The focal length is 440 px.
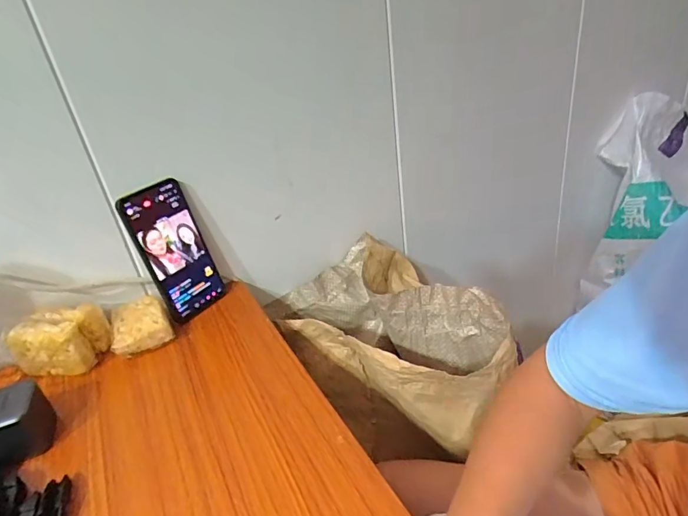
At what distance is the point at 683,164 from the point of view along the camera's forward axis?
0.945m

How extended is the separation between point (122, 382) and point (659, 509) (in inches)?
22.70

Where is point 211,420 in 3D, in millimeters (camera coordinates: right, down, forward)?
(-124, 152, 414)

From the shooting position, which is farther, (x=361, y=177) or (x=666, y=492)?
(x=361, y=177)

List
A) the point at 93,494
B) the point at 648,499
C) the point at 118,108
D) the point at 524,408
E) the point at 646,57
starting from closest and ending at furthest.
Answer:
the point at 524,408
the point at 93,494
the point at 648,499
the point at 118,108
the point at 646,57

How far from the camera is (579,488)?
0.475 meters

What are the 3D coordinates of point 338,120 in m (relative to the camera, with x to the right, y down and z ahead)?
(-0.007, -0.154, 0.494)

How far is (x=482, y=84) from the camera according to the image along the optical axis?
24.02 inches

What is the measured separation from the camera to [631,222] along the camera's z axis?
0.907 m

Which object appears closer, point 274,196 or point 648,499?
point 648,499

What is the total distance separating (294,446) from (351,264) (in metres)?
0.364

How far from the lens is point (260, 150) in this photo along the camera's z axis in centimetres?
59.1

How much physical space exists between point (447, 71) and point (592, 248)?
0.717m

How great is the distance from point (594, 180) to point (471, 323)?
1.946 ft

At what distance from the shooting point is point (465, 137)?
2.379 ft

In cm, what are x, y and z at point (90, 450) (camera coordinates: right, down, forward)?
(-23.2, 17.6, 40.4)

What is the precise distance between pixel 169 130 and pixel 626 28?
786 millimetres

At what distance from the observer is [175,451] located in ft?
1.280

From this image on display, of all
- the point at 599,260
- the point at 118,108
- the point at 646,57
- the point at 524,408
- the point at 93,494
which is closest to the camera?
the point at 524,408

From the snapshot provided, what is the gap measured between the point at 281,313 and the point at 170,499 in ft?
1.167

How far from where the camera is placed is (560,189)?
3.066 feet

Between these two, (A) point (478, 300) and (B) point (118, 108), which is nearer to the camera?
(A) point (478, 300)

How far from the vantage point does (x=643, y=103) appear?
855 mm
